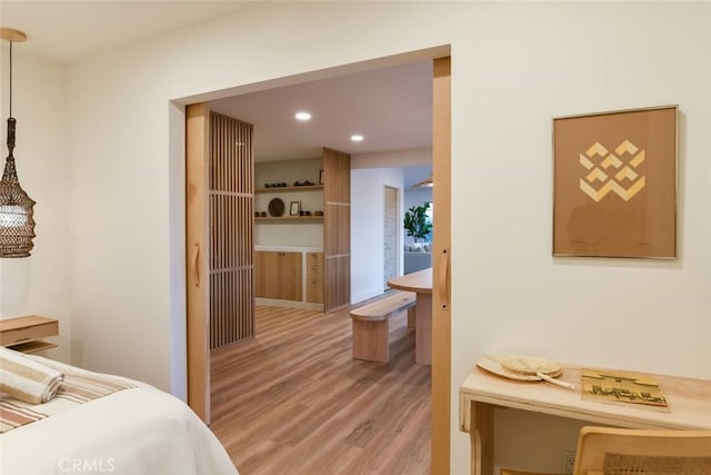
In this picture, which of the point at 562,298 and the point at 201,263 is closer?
the point at 562,298

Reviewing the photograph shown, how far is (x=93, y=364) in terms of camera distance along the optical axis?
294 cm

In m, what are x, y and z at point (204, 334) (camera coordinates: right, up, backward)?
(-0.98, -0.63, -2.64)

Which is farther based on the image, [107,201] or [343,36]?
[107,201]

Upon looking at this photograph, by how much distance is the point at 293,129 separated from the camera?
4957 mm

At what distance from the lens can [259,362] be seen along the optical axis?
396 centimetres

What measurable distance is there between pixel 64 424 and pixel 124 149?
2.09 m

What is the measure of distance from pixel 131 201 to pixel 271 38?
4.73 ft

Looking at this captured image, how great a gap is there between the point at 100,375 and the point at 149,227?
1.28 m

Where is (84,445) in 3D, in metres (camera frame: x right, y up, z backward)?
(-0.71, -0.54, -1.05)

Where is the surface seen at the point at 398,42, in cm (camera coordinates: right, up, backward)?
(20, 89, -184)

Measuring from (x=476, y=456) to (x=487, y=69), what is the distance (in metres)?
1.50

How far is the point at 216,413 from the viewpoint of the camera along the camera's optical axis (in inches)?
111

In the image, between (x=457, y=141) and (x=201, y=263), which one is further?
(x=201, y=263)

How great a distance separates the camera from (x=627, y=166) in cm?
146

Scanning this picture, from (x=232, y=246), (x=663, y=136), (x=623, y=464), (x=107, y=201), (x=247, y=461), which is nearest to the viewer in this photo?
(x=623, y=464)

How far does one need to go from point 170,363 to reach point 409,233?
28.3ft

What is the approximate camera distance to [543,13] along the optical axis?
158 cm

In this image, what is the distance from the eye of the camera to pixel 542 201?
1.59 meters

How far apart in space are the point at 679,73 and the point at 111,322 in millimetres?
3379

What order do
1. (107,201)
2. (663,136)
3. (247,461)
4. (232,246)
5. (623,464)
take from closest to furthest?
(623,464), (663,136), (247,461), (107,201), (232,246)

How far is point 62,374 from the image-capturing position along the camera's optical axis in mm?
1384

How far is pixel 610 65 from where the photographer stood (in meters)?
1.48
